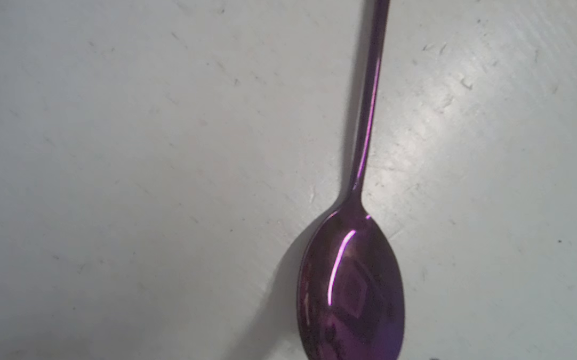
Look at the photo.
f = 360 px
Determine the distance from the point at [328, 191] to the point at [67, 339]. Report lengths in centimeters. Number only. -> 9.7
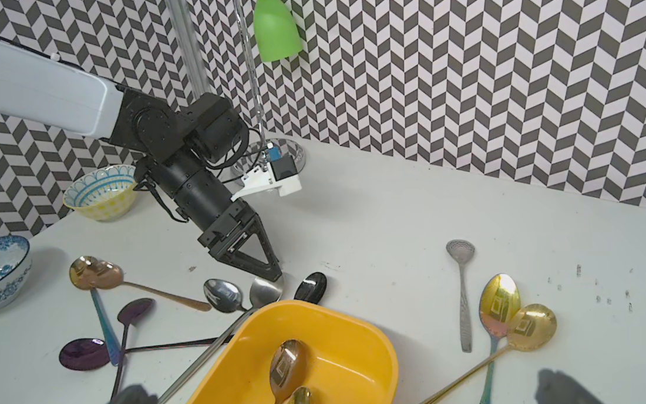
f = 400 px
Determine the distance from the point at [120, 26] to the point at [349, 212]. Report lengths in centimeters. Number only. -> 59.7
